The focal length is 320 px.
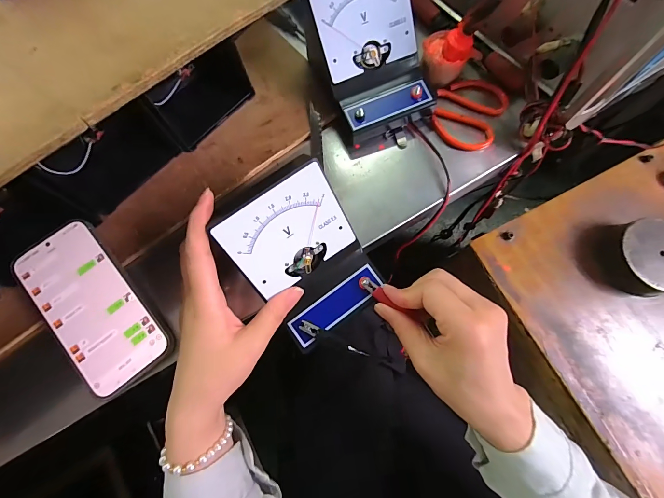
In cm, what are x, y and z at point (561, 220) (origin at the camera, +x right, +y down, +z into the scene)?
(31.5, -3.9, 43.3)

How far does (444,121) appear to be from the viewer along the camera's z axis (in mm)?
347

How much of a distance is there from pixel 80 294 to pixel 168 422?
0.148 metres

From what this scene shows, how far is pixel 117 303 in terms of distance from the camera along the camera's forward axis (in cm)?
28.1

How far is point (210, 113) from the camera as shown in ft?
1.301

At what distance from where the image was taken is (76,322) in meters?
0.278

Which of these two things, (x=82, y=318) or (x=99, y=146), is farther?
(x=99, y=146)

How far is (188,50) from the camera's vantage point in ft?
0.625

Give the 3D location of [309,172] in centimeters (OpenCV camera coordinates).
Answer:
(-1.7, -5.7, 23.5)

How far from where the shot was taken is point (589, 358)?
383 mm

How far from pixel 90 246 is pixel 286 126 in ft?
0.732

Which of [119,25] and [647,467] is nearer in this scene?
[119,25]

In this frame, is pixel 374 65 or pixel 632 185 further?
pixel 632 185

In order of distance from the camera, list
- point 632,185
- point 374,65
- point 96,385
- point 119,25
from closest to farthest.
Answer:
point 119,25 → point 96,385 → point 374,65 → point 632,185

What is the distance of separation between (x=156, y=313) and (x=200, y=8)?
0.243 meters

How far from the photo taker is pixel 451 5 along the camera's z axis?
1.200ft

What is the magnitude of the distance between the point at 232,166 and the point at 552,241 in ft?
1.375

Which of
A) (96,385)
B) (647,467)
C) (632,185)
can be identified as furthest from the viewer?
(632,185)

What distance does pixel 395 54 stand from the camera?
0.317 meters

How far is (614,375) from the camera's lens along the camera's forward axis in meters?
0.377

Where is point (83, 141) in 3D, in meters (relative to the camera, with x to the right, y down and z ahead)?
(-0.217, -0.094, 0.277)

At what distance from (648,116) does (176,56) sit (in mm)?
1565

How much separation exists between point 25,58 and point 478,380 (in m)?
0.358
